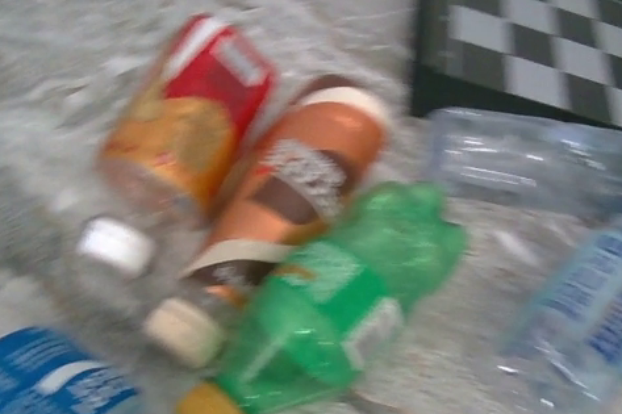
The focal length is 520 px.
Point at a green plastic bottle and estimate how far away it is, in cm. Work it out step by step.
Location: (332, 308)
Edges: (274, 273), (370, 361)
Span in the image = sqrt((370 - 274)^2 + (361 - 273)^2) = 130 px
Actual span: about 5.5 cm
Distance = focal length * actual span / span in the image = 520 * 5.5 / 130 = 22.0 cm
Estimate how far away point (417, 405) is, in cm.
26.1
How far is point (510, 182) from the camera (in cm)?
30.7
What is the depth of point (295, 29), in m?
0.376
